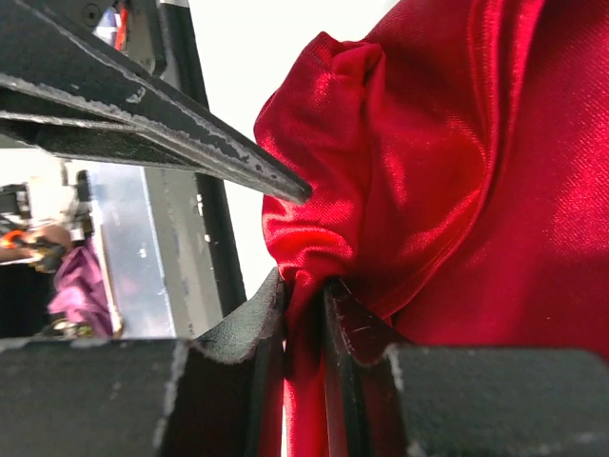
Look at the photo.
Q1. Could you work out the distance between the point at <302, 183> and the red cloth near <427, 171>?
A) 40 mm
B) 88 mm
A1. A) 40 mm

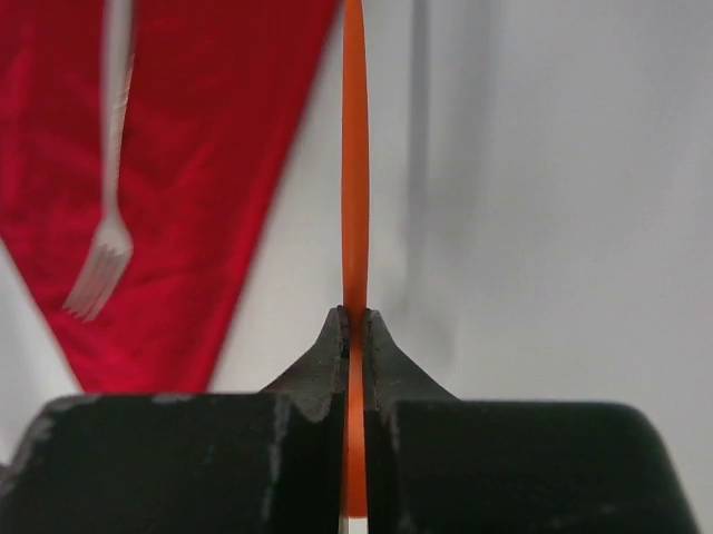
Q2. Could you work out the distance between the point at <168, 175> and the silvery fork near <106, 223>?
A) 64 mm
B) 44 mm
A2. A) 64 mm

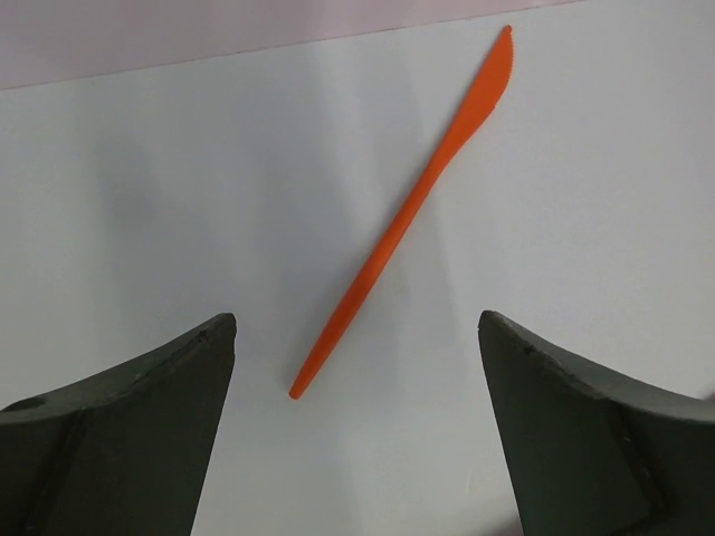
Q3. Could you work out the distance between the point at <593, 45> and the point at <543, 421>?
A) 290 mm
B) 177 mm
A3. B) 177 mm

